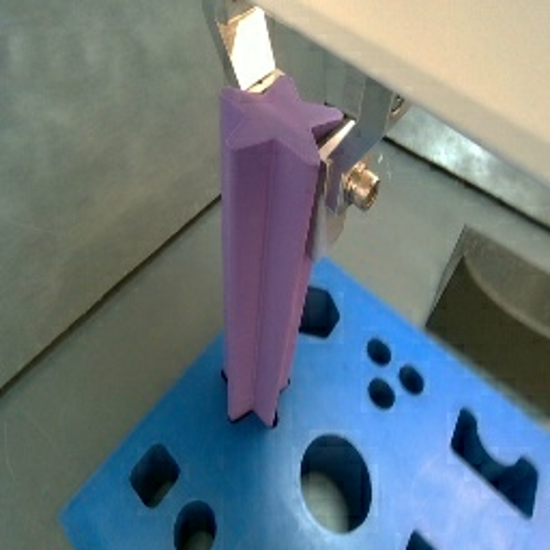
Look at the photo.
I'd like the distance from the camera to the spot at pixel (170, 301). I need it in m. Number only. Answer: 0.318
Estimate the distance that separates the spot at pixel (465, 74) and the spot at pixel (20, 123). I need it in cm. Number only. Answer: 32.0
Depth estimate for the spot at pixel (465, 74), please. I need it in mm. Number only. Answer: 61
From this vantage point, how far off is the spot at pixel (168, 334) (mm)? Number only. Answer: 299
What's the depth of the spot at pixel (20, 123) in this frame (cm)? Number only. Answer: 26.8
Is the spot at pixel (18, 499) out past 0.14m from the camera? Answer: yes
